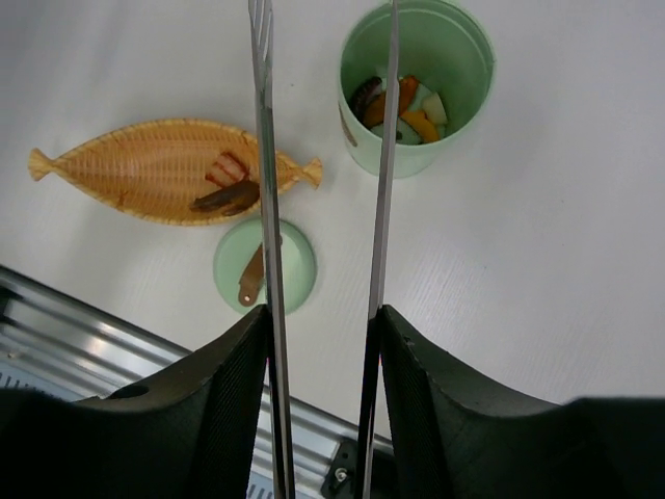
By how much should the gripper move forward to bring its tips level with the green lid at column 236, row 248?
0.193 m

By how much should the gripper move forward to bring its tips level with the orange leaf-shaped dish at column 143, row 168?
0.268 m

